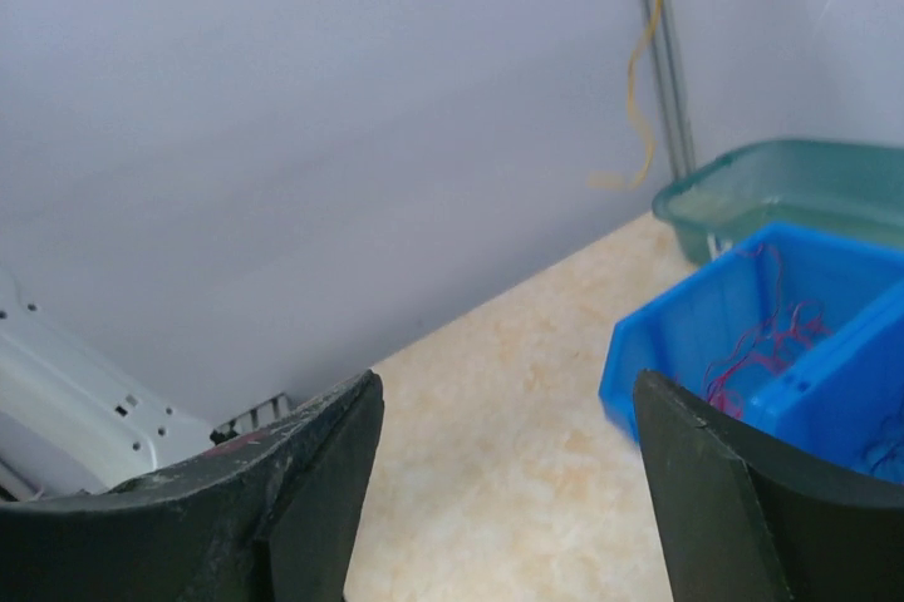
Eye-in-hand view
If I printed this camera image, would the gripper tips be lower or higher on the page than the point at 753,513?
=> higher
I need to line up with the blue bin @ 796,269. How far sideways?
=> 0.261 m right
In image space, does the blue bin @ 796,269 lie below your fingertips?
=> no
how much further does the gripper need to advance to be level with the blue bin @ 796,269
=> 0.275 m
